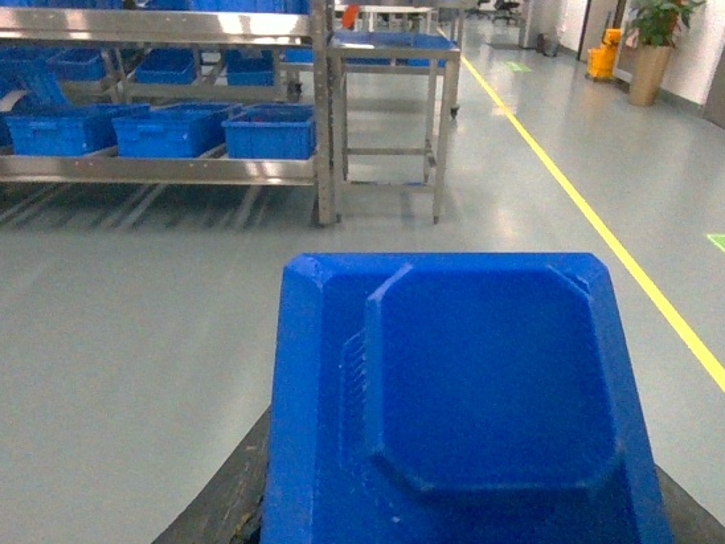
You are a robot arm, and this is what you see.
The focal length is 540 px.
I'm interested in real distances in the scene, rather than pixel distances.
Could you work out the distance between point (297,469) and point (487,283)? 1.3 in
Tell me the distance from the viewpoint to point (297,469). 2.4 in
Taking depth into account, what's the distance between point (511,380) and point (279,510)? 1.2 in
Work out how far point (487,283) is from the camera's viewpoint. 2.6 in
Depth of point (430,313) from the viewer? 2.5 in
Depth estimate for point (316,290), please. 2.7 in
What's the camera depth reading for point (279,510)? 2.4 in
